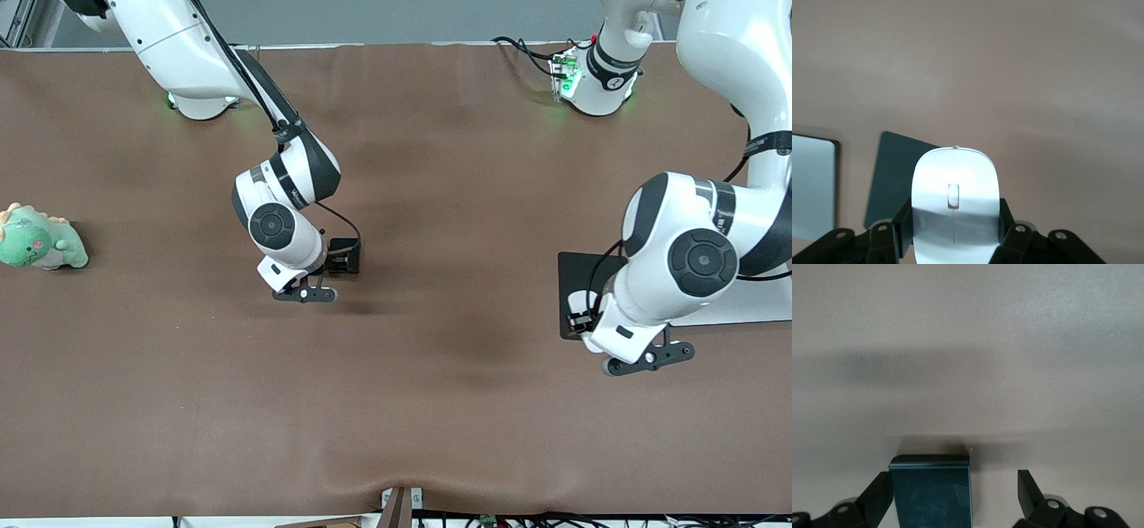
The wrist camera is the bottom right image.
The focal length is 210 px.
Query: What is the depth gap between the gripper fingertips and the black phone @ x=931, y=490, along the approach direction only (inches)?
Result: roughly 0.9 inches
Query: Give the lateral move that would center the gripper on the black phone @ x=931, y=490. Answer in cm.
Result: left by 2.2 centimetres
